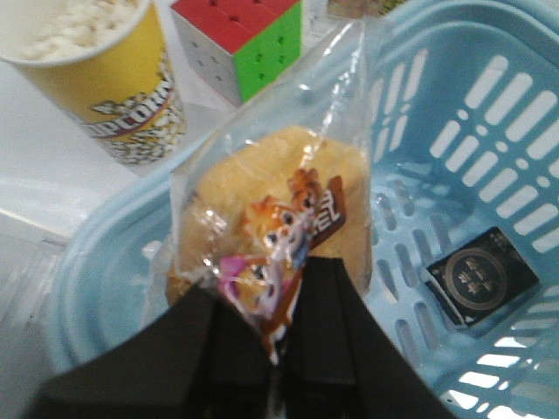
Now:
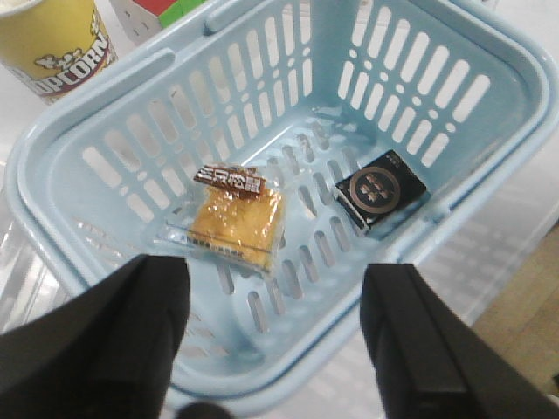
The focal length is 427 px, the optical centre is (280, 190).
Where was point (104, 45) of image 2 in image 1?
[169, 85]
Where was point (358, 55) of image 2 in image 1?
[470, 117]
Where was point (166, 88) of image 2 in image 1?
hidden
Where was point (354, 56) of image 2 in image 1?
[463, 117]
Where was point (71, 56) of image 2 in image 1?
[132, 101]
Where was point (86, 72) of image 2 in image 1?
[146, 116]
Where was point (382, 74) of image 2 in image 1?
[499, 143]
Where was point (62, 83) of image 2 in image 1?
[118, 128]
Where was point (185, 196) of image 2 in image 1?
hidden
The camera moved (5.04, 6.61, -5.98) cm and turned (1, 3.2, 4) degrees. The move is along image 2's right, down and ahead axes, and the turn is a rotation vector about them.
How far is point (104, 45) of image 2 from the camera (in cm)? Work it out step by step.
Match in image 1: (169, 85)
Lens distortion: small
Corrected for the turn = (169, 85) rotated by (-1, -3.2, -4) degrees = (137, 100)
Parallax in y = 100 - 45 = 55 px
Pixels from centre = 100 - 190 = -90 px
Depth = (focal length × move down - pixels from centre × move ahead) / parallax = (427 × 6.61 - (-90) × (-5.98)) / 55 = (2822.47 - 538.2) / 55 = 2284.27 / 55 = 41.5 cm
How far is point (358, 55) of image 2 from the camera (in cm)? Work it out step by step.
Match in image 1: (470, 117)
Lens distortion: small
Corrected for the turn = (470, 117) rotated by (-1, -3.2, -4) degrees = (436, 114)
Parallax in x = 436 - 358 = 78 px
Pixels from centre = 436 - 280 = 156 px
Depth = (focal length × move right - pixels from centre × move ahead) / parallax = (427 × 5.04 - 156 × (-5.98)) / 78 = (2152.08 - (-932.88)) / 78 = 3084.96 / 78 = 39.6 cm
